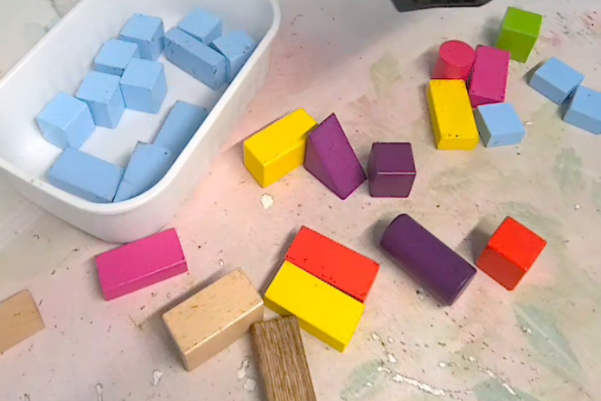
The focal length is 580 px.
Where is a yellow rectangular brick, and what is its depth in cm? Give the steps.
Location: (299, 296)
Endpoints: (273, 280), (356, 330)
Apparent size = √((356 − 273)² + (330 − 280)²) = 97 px
True size ≈ 6.0 cm
Distance = focal length × true size / apparent size = 580 × 6.0 / 97 = 35.9 cm
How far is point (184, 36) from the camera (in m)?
0.499
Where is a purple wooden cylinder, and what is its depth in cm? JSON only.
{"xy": [444, 271], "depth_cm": 37.3}
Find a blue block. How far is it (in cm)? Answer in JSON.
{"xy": [80, 174], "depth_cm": 43.2}
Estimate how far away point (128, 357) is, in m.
0.375
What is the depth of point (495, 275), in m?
0.396
